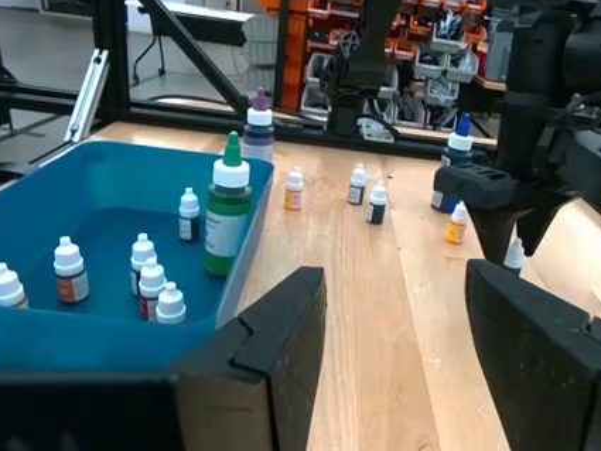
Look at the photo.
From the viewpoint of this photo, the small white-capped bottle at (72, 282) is 31.4 centimeters away.
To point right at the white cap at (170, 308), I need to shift 12.0 centimeters left and 10.2 centimeters down.
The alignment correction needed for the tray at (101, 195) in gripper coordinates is 25.9 centimeters left and 9.8 centimeters down.
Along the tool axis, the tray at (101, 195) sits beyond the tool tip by 32.3 centimeters.
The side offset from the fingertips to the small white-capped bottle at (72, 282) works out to 20.5 centimeters left.
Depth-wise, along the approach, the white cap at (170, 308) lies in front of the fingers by 13.6 centimeters.
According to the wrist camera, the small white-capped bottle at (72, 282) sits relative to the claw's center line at 10.8 centimeters down.
